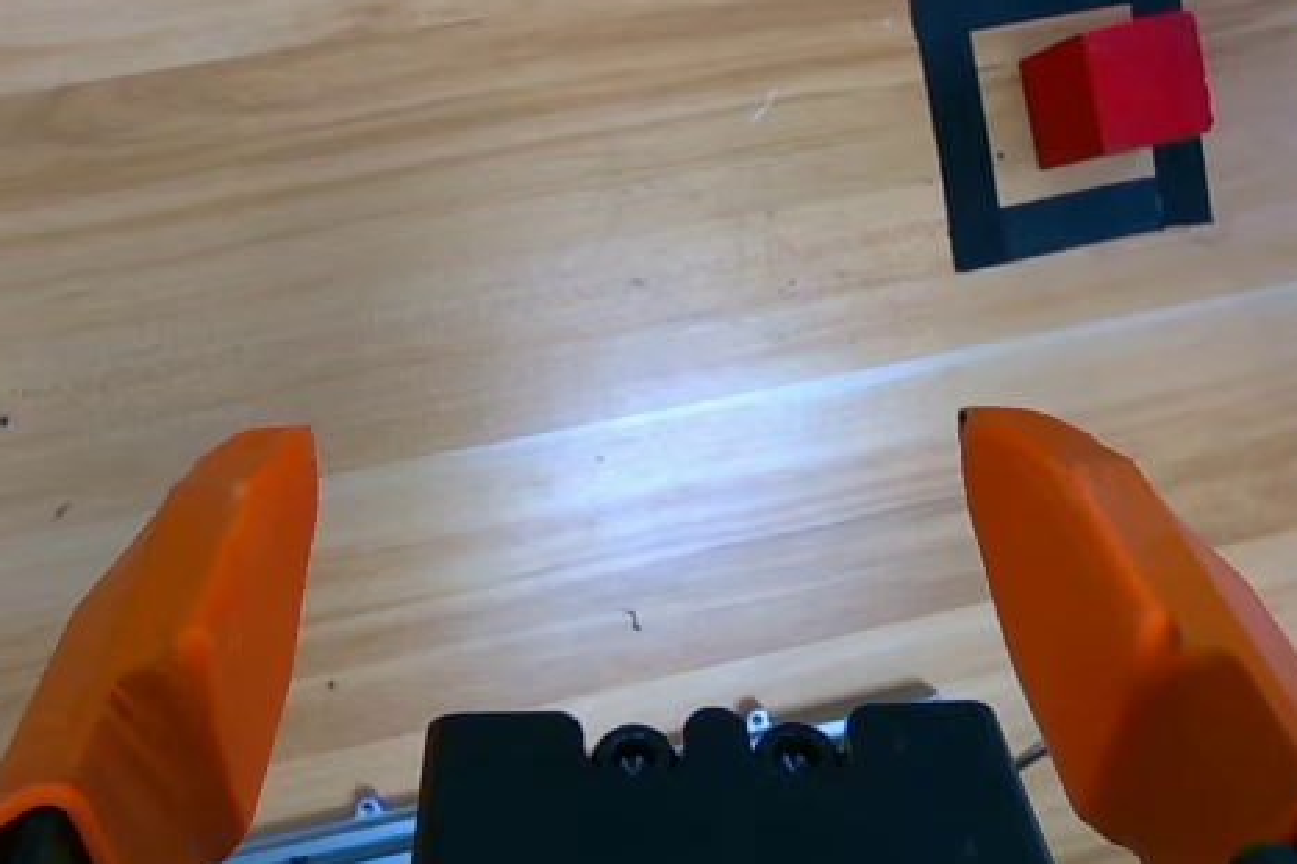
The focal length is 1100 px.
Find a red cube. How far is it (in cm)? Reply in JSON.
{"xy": [1117, 90], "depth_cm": 34.8}
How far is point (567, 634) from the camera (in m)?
0.374
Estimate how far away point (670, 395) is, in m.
0.375
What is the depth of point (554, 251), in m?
0.367
